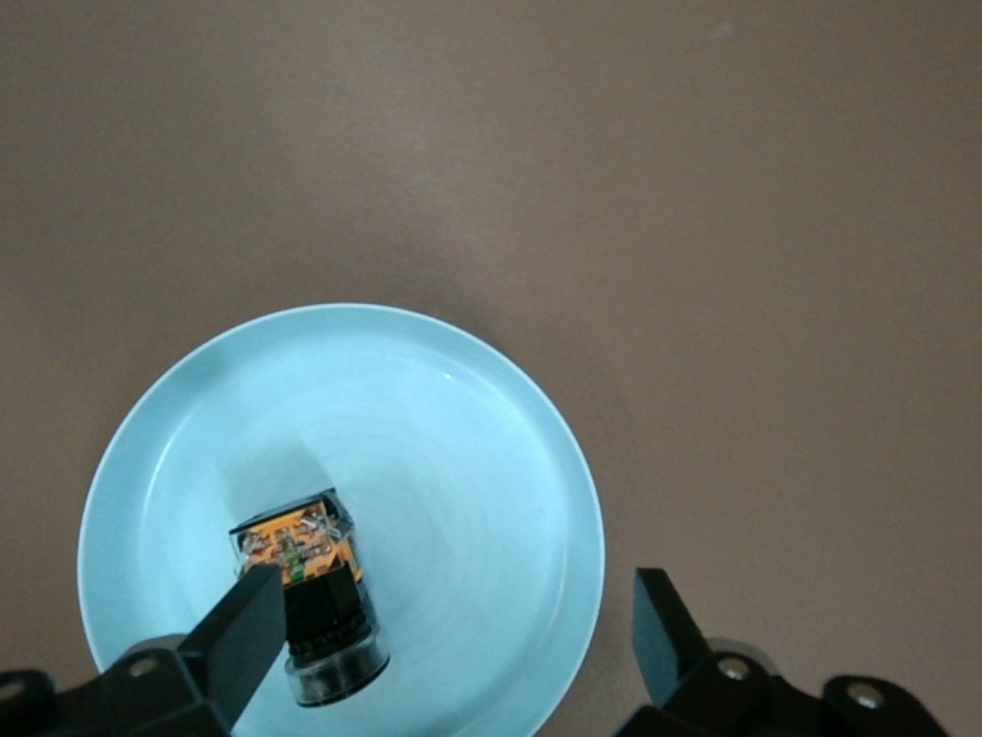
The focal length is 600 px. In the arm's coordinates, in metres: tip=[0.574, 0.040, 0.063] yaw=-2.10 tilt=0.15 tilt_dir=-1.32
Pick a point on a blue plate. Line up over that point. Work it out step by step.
Blue plate: pixel (454, 464)
Going straight down, the gripper lands at: (451, 539)
Offset right in the image: about 0.002 m
Offset up in the image: about 0.029 m
Image right, in the arm's axes = (cos(yaw), sin(yaw)) = (cos(-2.10), sin(-2.10)) = (-0.505, -0.863)
Image up, in the arm's axes = (-sin(yaw), cos(yaw)) = (0.863, -0.505)
Move = offset right * image right + offset up * image up = 0.002 * (-0.505, -0.863) + 0.029 * (0.863, -0.505) = (0.024, -0.016) m
New position = tip + move = (0.574, 0.040) + (0.024, -0.016) = (0.598, 0.024) m
Length of the move = sqrt(0.024^2 + (-0.016)^2) = 0.029 m
Lined up already (within 0.02 m)? 0.029 >= 0.02, so no
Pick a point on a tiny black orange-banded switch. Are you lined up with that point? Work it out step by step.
Tiny black orange-banded switch: pixel (304, 536)
Going straight down, the gripper lands at: (451, 539)
Offset right in the image: about -0.051 m
Offset up in the image: about 0.010 m
Image right, in the arm's axes = (cos(yaw), sin(yaw)) = (cos(-2.10), sin(-2.10)) = (-0.505, -0.863)
Image up, in the arm's axes = (-sin(yaw), cos(yaw)) = (0.863, -0.505)
Move = offset right * image right + offset up * image up = -0.051 * (-0.505, -0.863) + 0.010 * (0.863, -0.505) = (0.034, 0.039) m
New position = tip + move = (0.574, 0.040) + (0.034, 0.039) = (0.608, 0.079) m
Length of the move = sqrt(0.034^2 + 0.039^2) = 0.052 m
Lined up (within 0.02 m)? 0.052 >= 0.02, so no
